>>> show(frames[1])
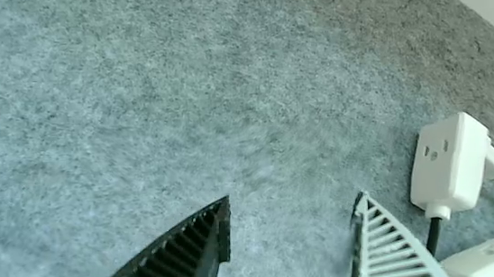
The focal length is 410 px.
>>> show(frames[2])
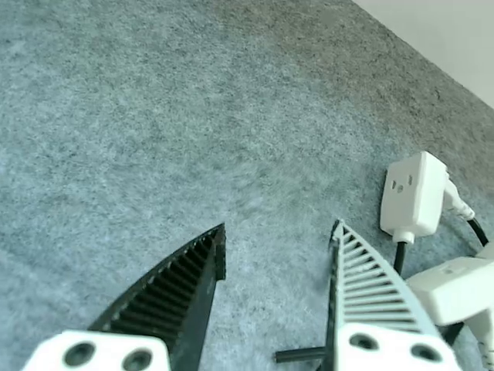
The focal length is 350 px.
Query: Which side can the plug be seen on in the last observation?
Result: Right
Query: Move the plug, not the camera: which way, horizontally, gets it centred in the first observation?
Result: Left
